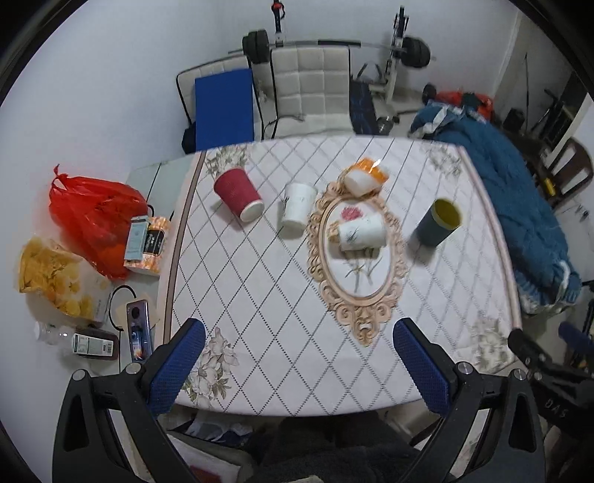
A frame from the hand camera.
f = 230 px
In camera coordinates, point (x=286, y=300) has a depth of 0.434 m.
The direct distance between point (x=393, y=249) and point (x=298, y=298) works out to 0.225 m.
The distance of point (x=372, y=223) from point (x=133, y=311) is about 0.568 m.
